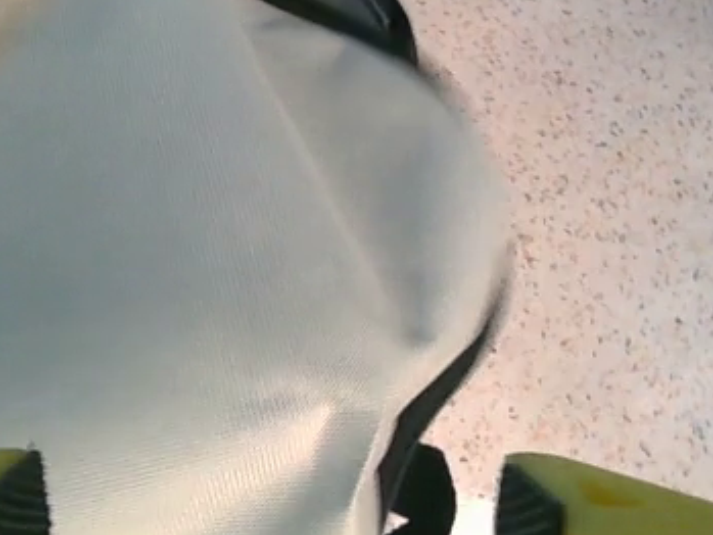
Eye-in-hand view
Q1. Is the distance from the camera to the spot at pixel 109,164 greater than the distance to the spot at pixel 485,419? Yes or no?
A1. No.

Q2. Any idea how far the spot at pixel 485,419 is from the spot at pixel 148,250? I need it in cm.
A2. Straight line: 15.6cm.

Q3. what is distance of the spot at pixel 148,250 to the camera
I need it in cm.
A3. Somewhere near 19.2cm.

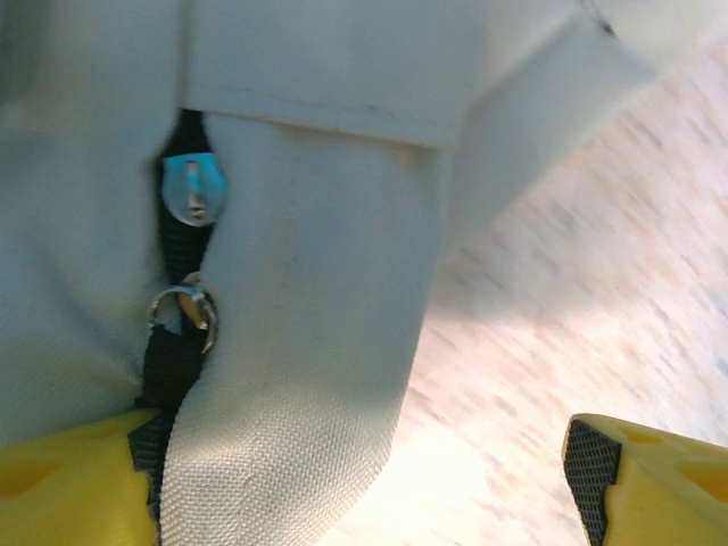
Q4. Is the distance from the camera to the spot at pixel 203,410 greater than the distance to the spot at pixel 530,192? Yes or no?
A4. No.

Q5. Any idea how far the spot at pixel 203,410 is from the spot at pixel 597,312? I need it in cm.
A5. Straight line: 9.9cm.

Q6. what is distance of the spot at pixel 597,312 to the camera
I need it in cm.
A6. Somewhere near 11.6cm.

